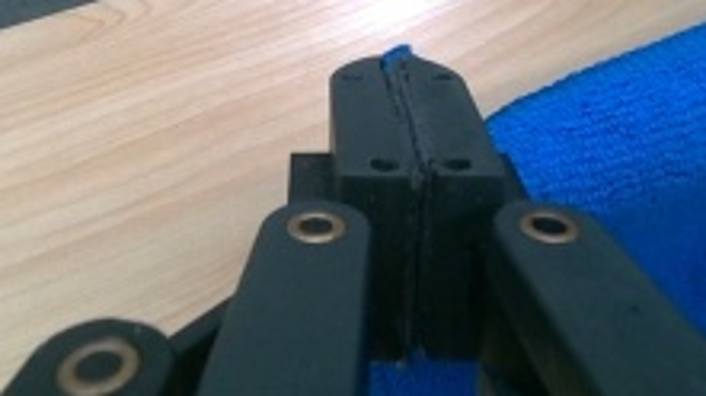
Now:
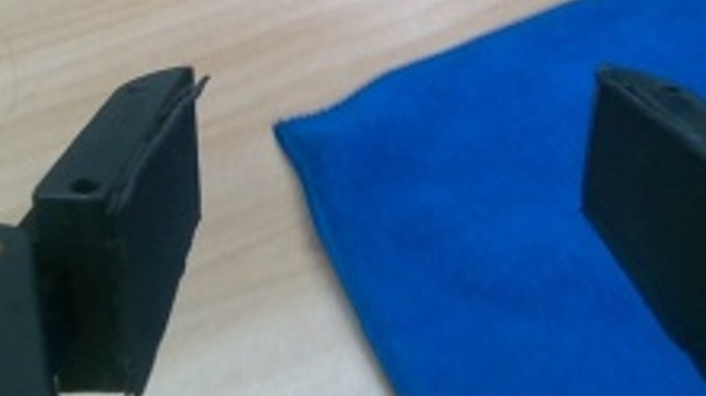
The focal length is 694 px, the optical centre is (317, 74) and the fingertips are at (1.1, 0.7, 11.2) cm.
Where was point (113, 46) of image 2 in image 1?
[57, 132]
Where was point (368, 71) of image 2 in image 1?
[287, 149]
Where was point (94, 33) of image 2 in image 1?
[39, 121]
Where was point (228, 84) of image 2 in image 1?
[161, 164]
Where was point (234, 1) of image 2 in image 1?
[170, 87]
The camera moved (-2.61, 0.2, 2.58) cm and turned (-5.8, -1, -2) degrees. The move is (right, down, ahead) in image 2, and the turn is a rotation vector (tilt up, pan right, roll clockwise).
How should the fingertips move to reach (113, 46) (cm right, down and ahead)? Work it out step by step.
In image 1: (57, 132)
Lens distortion: small
Corrected for the turn = (57, 132) rotated by (5.8, 1, 2) degrees = (71, 53)
Parallax in x = 71 − 113 = -42 px
Pixels from centre = 71 − 317 = -246 px
Depth = (focal length × move right − pixels from centre × move ahead) / parallax = (694 × (-2.61) − (-246) × 2.58) / (-42) = (-1811.34 − (-634.68)) / (-42) = -1176.66 / (-42) = 28.0 cm
Right of the camera = (x − centre x) × depth / focal length = (113 − 317) × 28.0 / 694 = -8.2 cm
Down from the camera = (y − centre y) × depth / focal length = (46 − 74) × 28.0 / 694 = -1.1 cm
From the fingertips = (right, down, depth) − fingertips = (-8.2, -1.1, 28.0) − (1.1, 0.7, 11.2) = (-9.3, -1.8, 16.8) cm
Is that point where the fingertips would close? no
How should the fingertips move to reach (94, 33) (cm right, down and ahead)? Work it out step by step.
In image 1: (39, 121)
Lens distortion: small
Corrected for the turn = (39, 121) rotated by (5.8, 1, 2) degrees = (53, 41)
Parallax in x = 53 − 94 = -41 px
Pixels from centre = 53 − 317 = -264 px
Depth = (focal length × move right − pixels from centre × move ahead) / parallax = (694 × (-2.61) − (-264) × 2.58) / (-41) = (-1811.34 − (-681.12)) / (-41) = -1130.22 / (-41) = 27.6 cm
Right of the camera = (x − centre x) × depth / focal length = (94 − 317) × 27.6 / 694 = -8.9 cm
Down from the camera = (y − centre y) × depth / focal length = (33 − 74) × 27.6 / 694 = -1.6 cm
From the fingertips = (right, down, depth) − fingertips = (-8.9, -1.6, 27.6) − (1.1, 0.7, 11.2) = (-10.0, -2.3, 16.4) cm
Is that point where the fingertips would close? no
